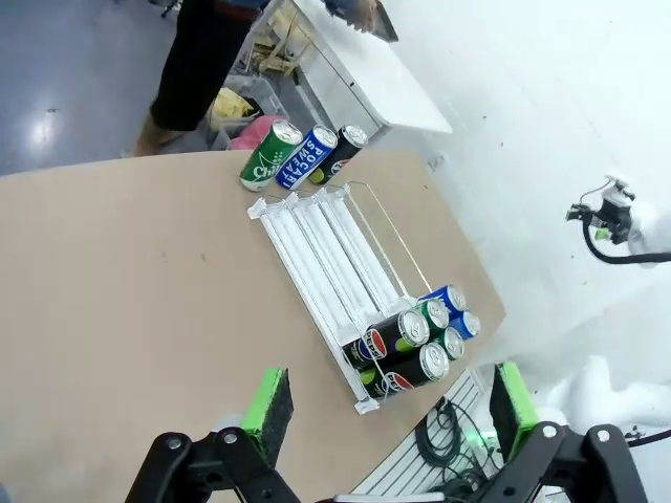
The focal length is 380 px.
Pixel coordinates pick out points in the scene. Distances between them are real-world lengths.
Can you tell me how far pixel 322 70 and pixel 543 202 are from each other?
5.961ft

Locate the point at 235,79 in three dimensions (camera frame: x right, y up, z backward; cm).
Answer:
(-57.1, 102.6, -199.9)

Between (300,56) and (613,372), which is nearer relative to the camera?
(613,372)

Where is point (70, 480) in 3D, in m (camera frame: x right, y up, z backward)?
(-0.281, -0.240, -0.282)

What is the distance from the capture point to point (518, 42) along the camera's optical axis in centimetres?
155.4

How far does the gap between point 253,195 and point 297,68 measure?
8.211 ft

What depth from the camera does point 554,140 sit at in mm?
1574

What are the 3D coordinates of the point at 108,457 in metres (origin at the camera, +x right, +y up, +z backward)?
(-0.248, -0.222, -0.324)

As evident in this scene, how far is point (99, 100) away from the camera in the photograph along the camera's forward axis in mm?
1571

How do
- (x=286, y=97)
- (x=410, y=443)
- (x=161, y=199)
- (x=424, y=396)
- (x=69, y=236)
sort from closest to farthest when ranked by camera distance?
(x=69, y=236) < (x=161, y=199) < (x=424, y=396) < (x=410, y=443) < (x=286, y=97)

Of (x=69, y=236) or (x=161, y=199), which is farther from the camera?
(x=161, y=199)

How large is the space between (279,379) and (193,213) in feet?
1.540

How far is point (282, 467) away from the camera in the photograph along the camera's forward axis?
0.449m

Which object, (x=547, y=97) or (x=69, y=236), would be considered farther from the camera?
(x=547, y=97)

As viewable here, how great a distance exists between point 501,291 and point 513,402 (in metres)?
2.048

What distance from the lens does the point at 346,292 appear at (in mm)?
659

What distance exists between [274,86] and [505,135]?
1.664m

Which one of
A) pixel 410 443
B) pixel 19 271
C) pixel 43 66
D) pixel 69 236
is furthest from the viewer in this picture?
pixel 43 66

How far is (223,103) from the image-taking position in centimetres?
184.7

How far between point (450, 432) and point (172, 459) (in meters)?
0.948

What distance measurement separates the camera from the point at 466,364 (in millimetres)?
804

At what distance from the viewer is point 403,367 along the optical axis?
0.516 metres

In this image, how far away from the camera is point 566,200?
1596mm
